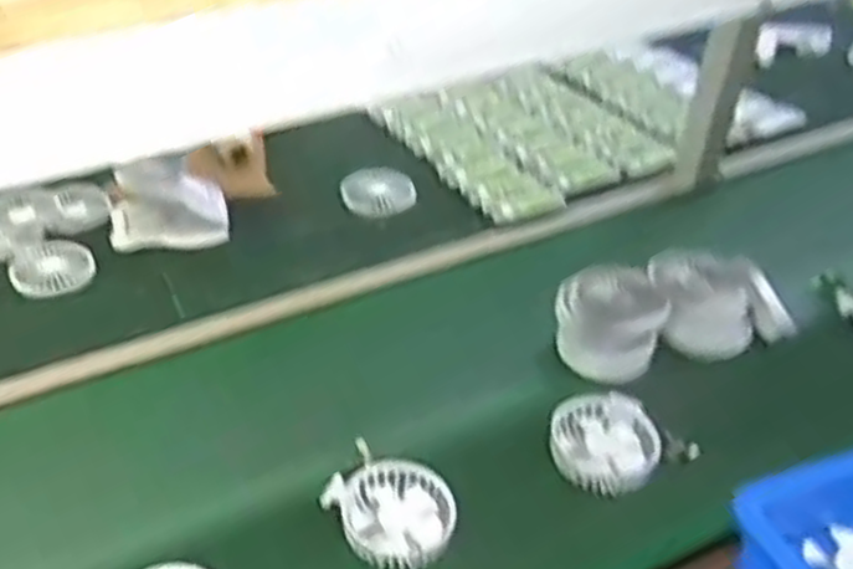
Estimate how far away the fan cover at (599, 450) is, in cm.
85.4
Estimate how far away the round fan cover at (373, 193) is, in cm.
119.6
